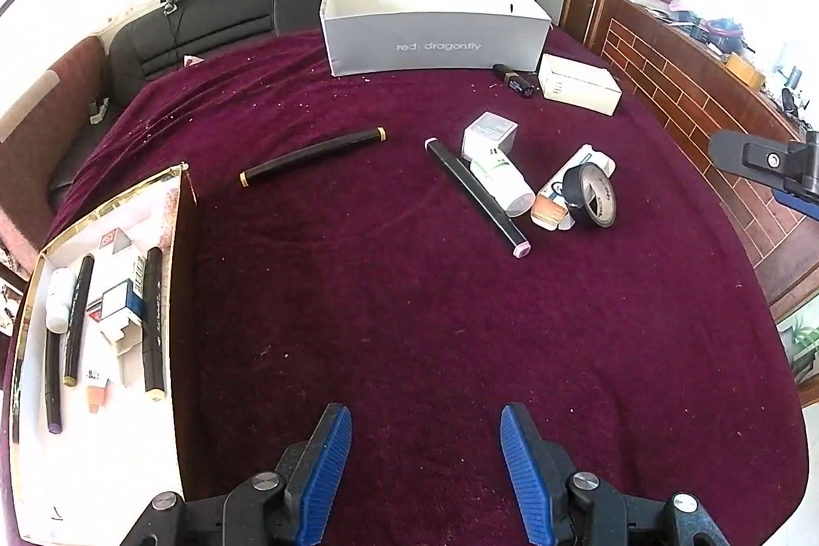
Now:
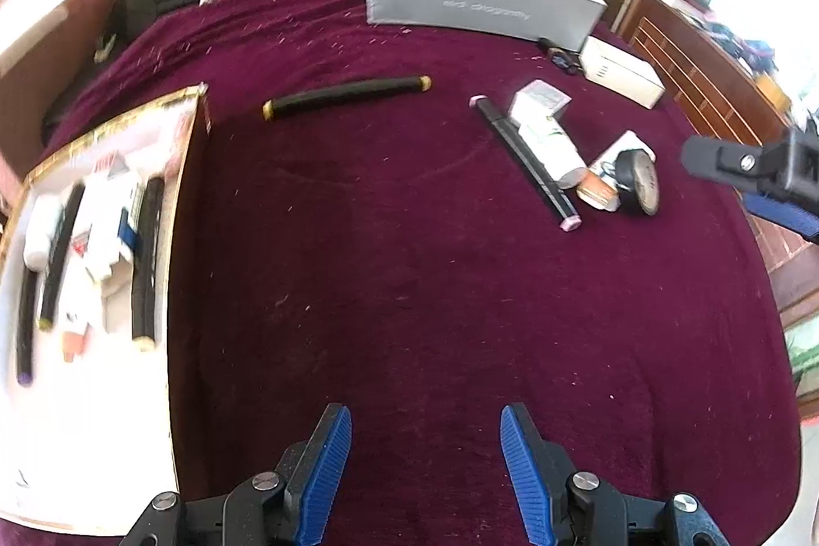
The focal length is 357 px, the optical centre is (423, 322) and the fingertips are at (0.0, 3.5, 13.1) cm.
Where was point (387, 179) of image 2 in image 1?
[351, 233]
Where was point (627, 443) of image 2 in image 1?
[593, 455]
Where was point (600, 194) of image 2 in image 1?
[551, 216]
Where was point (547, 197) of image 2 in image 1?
[498, 228]
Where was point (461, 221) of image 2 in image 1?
[418, 264]
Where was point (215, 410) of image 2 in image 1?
[217, 444]
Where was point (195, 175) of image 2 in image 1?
[187, 245]
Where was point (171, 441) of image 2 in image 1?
[178, 468]
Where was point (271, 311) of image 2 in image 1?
[257, 362]
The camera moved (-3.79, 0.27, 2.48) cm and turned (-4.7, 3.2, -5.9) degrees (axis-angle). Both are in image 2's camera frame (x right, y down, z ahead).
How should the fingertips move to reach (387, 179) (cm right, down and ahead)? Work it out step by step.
Same point in image 1: (351, 233)
Lens distortion: small
Without the rotation = (351, 233) rotated by (4.7, -3.2, 5.9) degrees = (339, 192)
Disparity in x = 339 - 387 = -48 px
Pixels from centre = 339 - 423 = -84 px
Depth = (focal length · move right - pixels from centre · move ahead) / disparity = (357 · (-3.79) - (-84) · 2.48) / (-48) = (-1353.03 - (-208.32)) / (-48) = -1144.71 / (-48) = 23.8 cm
Right of the camera ≈ -2.6 cm
Down from the camera ≈ -10.1 cm
Offset = (right, down, depth) - fingertips = (-2.6, -10.1, 23.8) - (0.0, 3.5, 13.1) = (-2.6, -13.6, 10.7) cm
If I closed now, would that point be between the fingertips? no
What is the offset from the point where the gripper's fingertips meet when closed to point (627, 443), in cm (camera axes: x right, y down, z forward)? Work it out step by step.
Same point in image 1: (593, 455)
Lens distortion: too large to triangulate
Depth ≈ 18.8 cm
Right of the camera ≈ 12.8 cm
Down from the camera ≈ 7.6 cm
Offset = (right, down, depth) - fingertips = (12.8, 7.6, 18.8) - (0.0, 3.5, 13.1) = (12.8, 4.1, 5.7) cm
If I closed now, would that point be between the fingertips? no
